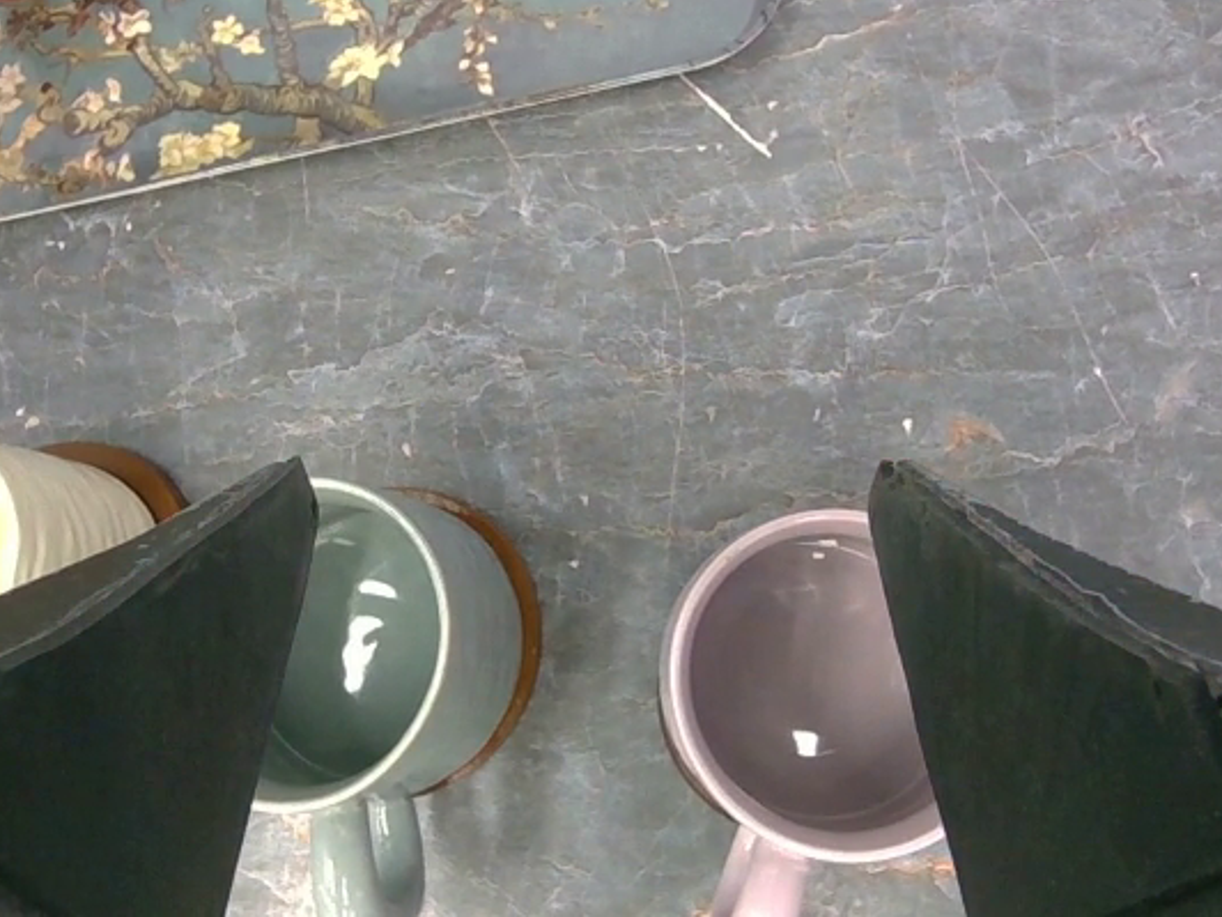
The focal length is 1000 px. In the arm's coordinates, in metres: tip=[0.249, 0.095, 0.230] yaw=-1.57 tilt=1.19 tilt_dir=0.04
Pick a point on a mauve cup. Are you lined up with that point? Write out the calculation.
Mauve cup: at (784, 688)
Spot straight below the gripper: (668, 594)
Offset right in the picture ≈ 0.040 m
Offset up in the picture ≈ -0.033 m
Picture right, in the arm's axes = (cos(yaw), sin(yaw)) = (cos(-1.57), sin(-1.57)) = (0.001, -1.000)
Picture up, in the arm's axes = (-sin(yaw), cos(yaw)) = (1.000, 0.001)
Move = offset right · picture right + offset up · picture up = 0.040 · (0.001, -1.000) + (-0.033) · (1.000, 0.001) = (-0.033, -0.040) m
Goal = tip + move = (0.249, 0.095) + (-0.033, -0.040) = (0.216, 0.055) m
Distance to move = √((-0.033)² + (-0.040)²) = 0.052 m
Lined up (within 0.02 m)? 0.052 ≥ 0.02, so no
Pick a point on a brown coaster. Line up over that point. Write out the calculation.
Brown coaster: at (527, 600)
Spot straight below the gripper: (668, 594)
Offset right in the picture ≈ -0.050 m
Offset up in the picture ≈ -0.003 m
Picture right, in the arm's axes = (cos(yaw), sin(yaw)) = (cos(-1.57), sin(-1.57)) = (0.001, -1.000)
Picture up, in the arm's axes = (-sin(yaw), cos(yaw)) = (1.000, 0.001)
Move = offset right · picture right + offset up · picture up = -0.050 · (0.001, -1.000) + (-0.003) · (1.000, 0.001) = (-0.003, 0.050) m
Goal = tip + move = (0.249, 0.095) + (-0.003, 0.050) = (0.246, 0.145) m
Distance to move = √((-0.003)² + 0.050²) = 0.050 m
Lined up to begin with (within 0.02 m)? 0.050 ≥ 0.02, so no
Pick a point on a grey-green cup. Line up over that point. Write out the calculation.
Grey-green cup: at (405, 663)
Spot straight below the gripper: (668, 594)
Offset right in the picture ≈ -0.097 m
Offset up in the picture ≈ -0.024 m
Picture right, in the arm's axes = (cos(yaw), sin(yaw)) = (cos(-1.57), sin(-1.57)) = (0.001, -1.000)
Picture up, in the arm's axes = (-sin(yaw), cos(yaw)) = (1.000, 0.001)
Move = offset right · picture right + offset up · picture up = -0.097 · (0.001, -1.000) + (-0.024) · (1.000, 0.001) = (-0.024, 0.097) m
Goal = tip + move = (0.249, 0.095) + (-0.024, 0.097) = (0.225, 0.192) m
Distance to move = √((-0.024)² + 0.097²) = 0.100 m
Lined up to begin with (within 0.02 m)? 0.100 ≥ 0.02, so no
